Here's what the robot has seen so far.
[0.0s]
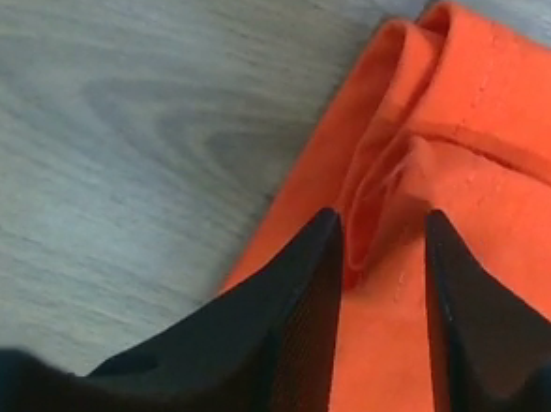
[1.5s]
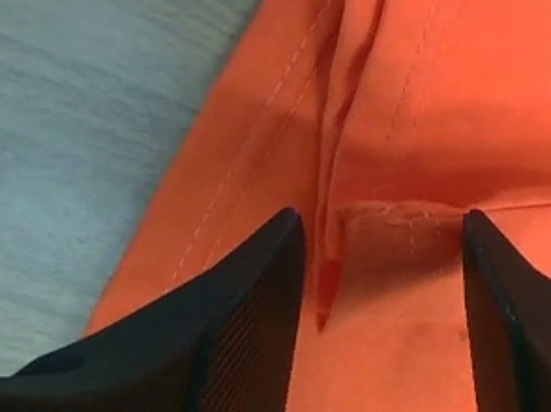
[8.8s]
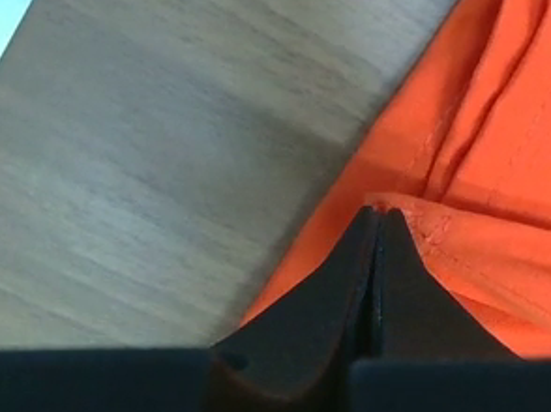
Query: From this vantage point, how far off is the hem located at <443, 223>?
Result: 17.4 cm
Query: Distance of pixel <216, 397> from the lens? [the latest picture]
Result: 3.9 cm
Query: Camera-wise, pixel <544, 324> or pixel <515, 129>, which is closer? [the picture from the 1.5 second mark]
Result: pixel <544, 324>
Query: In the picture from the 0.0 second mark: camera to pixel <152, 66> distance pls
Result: 16.6 cm
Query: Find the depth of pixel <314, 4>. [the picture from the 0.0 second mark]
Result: 16.1 cm
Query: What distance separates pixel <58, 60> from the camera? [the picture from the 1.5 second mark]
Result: 16.8 cm
